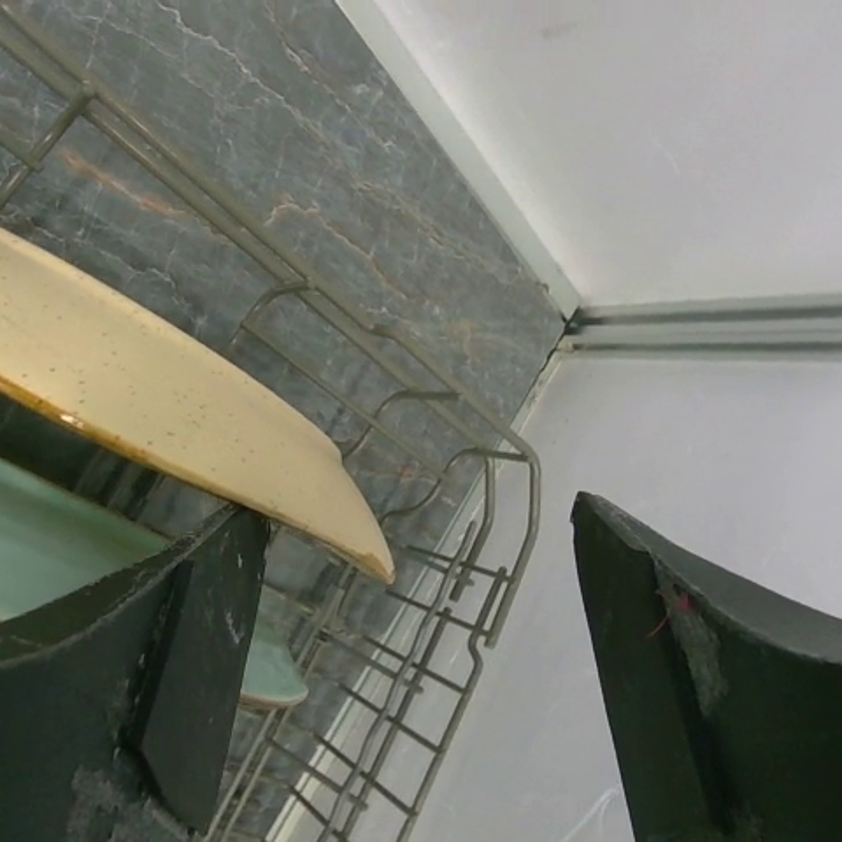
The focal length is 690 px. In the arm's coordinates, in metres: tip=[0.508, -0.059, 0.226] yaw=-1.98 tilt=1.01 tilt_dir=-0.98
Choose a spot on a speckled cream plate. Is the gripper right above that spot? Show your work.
Speckled cream plate: at (14, 316)
Where the gripper would land: (353, 502)
Error right in the picture ≈ -0.070 m
Error up in the picture ≈ 0.043 m
Picture right, in the arm's axes = (cos(yaw), sin(yaw)) = (cos(-1.98), sin(-1.98)) = (-0.398, -0.917)
Picture up, in the arm's axes = (-sin(yaw), cos(yaw)) = (0.917, -0.398)
Move = error right × picture right + error up × picture up = -0.070 × (-0.398, -0.917) + 0.043 × (0.917, -0.398) = (0.067, 0.047) m
Target = tip + move = (0.508, -0.059) + (0.067, 0.047) = (0.575, -0.012) m
Length of the move = √(0.067² + 0.047²) = 0.082 m
Lined up (within 0.02 m)? 0.082 ≥ 0.02, so no
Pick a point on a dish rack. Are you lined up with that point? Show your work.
Dish rack: at (330, 772)
Where the gripper would land: (353, 502)
Error right in the picture ≈ 0.101 m (as if seen from straight overhead; perspective puts the point's pixel left of the landing spot)
Error up in the picture ≈ -0.187 m
Picture right, in the arm's axes = (cos(yaw), sin(yaw)) = (cos(-1.98), sin(-1.98)) = (-0.398, -0.917)
Picture up, in the arm's axes = (-sin(yaw), cos(yaw)) = (0.917, -0.398)
Move = error right × picture right + error up × picture up = 0.101 × (-0.398, -0.917) + (-0.187) × (0.917, -0.398) = (-0.212, -0.018) m
Target = tip + move = (0.508, -0.059) + (-0.212, -0.018) = (0.296, -0.077) m
Length of the move = √((-0.212)² + (-0.018)²) = 0.213 m
Lined up (within 0.02 m)? 0.213 ≥ 0.02, so no
